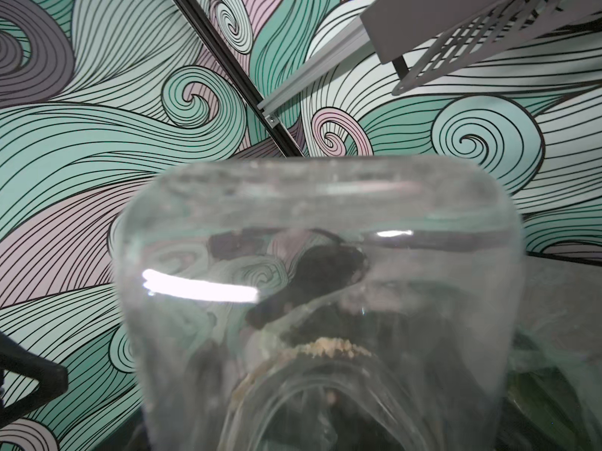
* **depth of pixel column 64, row 349:** 52 cm
* **Euclidean pixel column 41, row 40–pixel column 331, row 59:** 51 cm
* **pixel column 50, row 175 distance from viewpoint:** 50 cm
* **3D distance between pixel column 72, row 253 and pixel column 50, row 175:** 14 cm
* **pixel column 545, row 101 depth:** 26 cm
* **less depth (pixel column 331, row 59 vs pixel column 72, row 253):** pixel column 331, row 59
* **distance from camera to pixel column 41, row 40:** 47 cm
